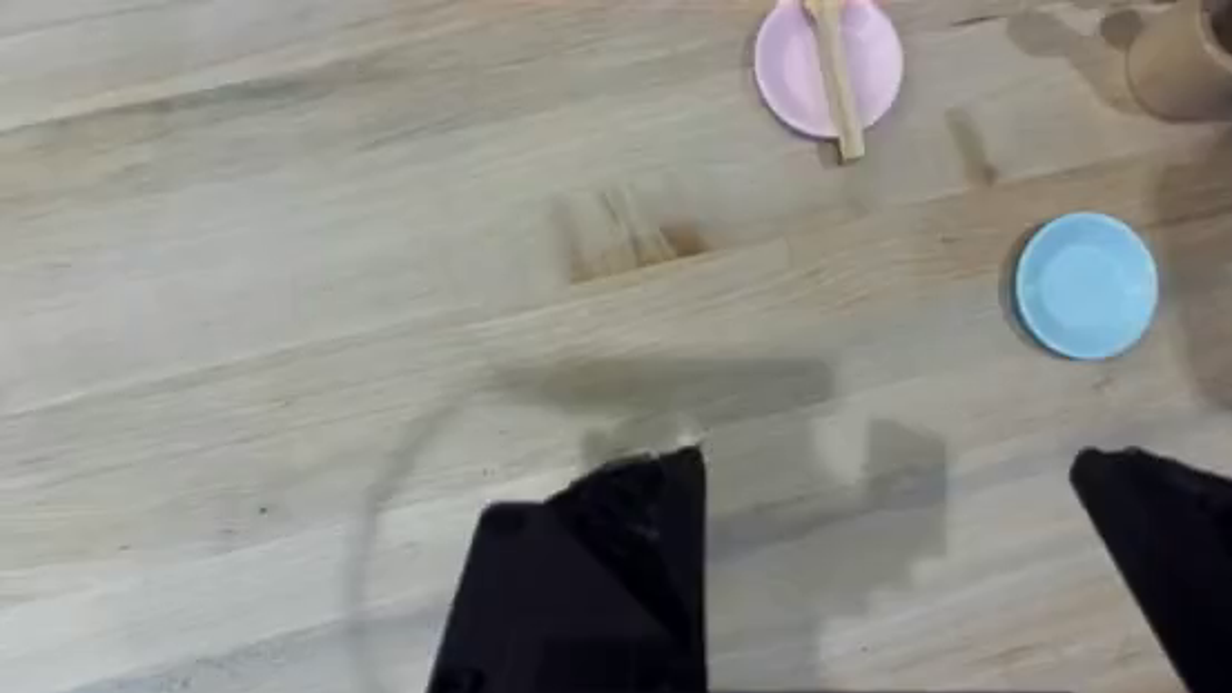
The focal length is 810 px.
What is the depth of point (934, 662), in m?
0.43
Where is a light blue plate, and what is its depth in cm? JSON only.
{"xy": [1086, 275], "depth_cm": 44.2}
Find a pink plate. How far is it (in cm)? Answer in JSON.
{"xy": [785, 54], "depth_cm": 42.9}
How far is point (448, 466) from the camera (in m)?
0.41
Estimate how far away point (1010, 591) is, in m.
0.44
